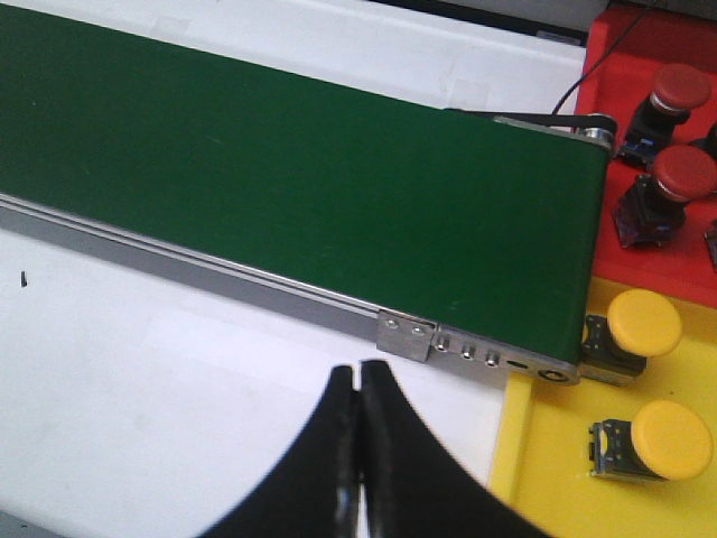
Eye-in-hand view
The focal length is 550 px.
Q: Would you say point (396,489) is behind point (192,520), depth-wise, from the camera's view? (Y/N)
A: N
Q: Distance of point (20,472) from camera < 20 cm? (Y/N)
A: N
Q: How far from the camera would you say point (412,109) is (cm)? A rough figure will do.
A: It's roughly 37 cm from the lens.
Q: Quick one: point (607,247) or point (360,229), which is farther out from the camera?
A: Looks like point (607,247).
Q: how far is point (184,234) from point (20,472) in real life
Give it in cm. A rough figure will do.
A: They're about 18 cm apart.
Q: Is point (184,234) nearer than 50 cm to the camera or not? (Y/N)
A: Y
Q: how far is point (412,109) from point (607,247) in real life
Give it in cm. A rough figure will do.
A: ~17 cm
